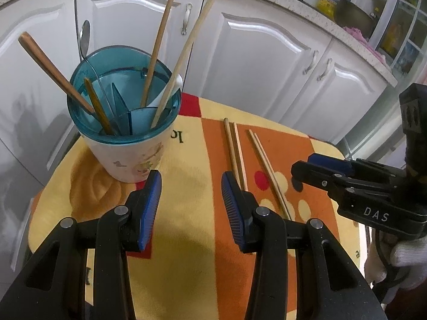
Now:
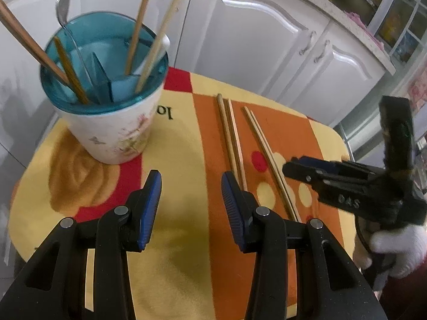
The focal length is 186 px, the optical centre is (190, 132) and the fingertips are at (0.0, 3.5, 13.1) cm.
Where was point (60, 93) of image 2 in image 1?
[85, 122]
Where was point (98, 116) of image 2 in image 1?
[121, 145]
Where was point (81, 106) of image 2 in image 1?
[107, 136]
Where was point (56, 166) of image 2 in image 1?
[77, 183]
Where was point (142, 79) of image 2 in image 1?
[158, 111]
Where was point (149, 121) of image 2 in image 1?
[163, 146]
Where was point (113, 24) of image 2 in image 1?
[130, 57]
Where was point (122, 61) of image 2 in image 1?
[139, 91]
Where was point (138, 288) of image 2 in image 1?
[145, 293]
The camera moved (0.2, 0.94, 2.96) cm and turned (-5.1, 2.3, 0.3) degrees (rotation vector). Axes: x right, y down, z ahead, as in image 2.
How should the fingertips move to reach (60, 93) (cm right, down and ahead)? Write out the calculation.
In image 1: (85, 122)
Lens distortion: too large to triangulate
Depth by eye ≈ 13.4 cm
Right of the camera ≈ -11.6 cm
Down from the camera ≈ -3.5 cm
From the fingertips = (right, down, depth) − fingertips = (-11.6, -3.5, 13.4) − (0.0, 3.5, 13.1) = (-11.6, -7.0, 0.3) cm
If I closed now, would that point be between the fingertips? no
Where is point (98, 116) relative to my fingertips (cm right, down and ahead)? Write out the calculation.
In image 1: (121, 145)
Lens distortion: too large to triangulate
Depth by eye ≈ 12.2 cm
Right of the camera ≈ -6.6 cm
Down from the camera ≈ -1.1 cm
From the fingertips = (right, down, depth) − fingertips = (-6.6, -1.1, 12.2) − (0.0, 3.5, 13.1) = (-6.6, -4.6, -0.9) cm
If I closed now, would that point be between the fingertips? no
